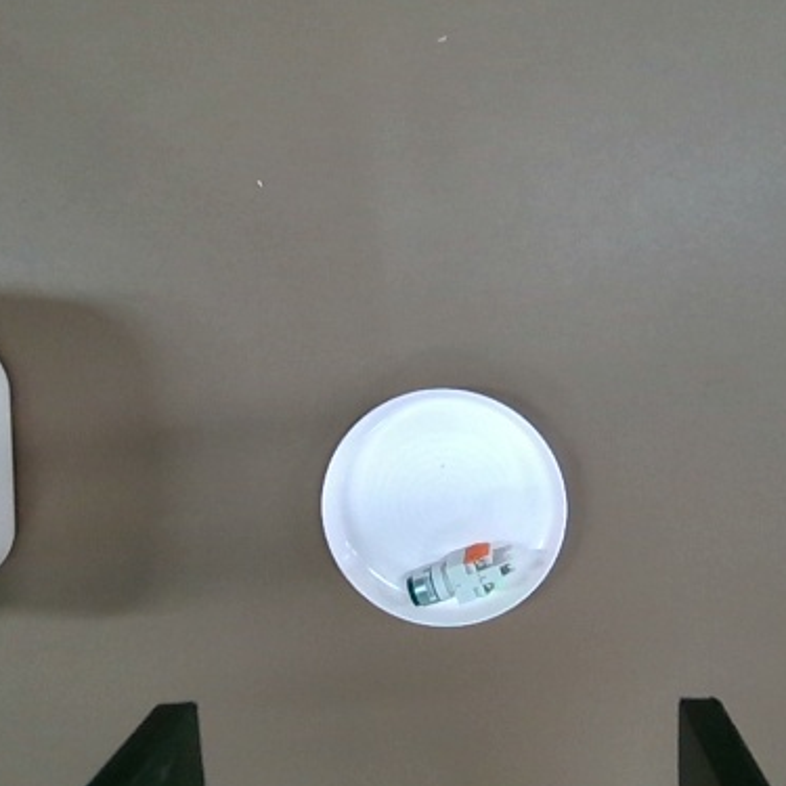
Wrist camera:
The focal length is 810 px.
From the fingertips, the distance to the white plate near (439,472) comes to 0.45 m.
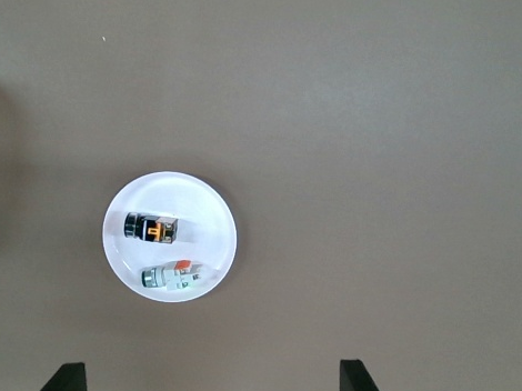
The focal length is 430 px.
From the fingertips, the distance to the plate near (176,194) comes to 0.43 m.
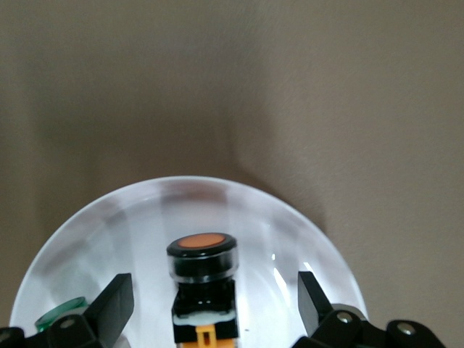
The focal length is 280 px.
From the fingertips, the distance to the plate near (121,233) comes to 0.06 m.
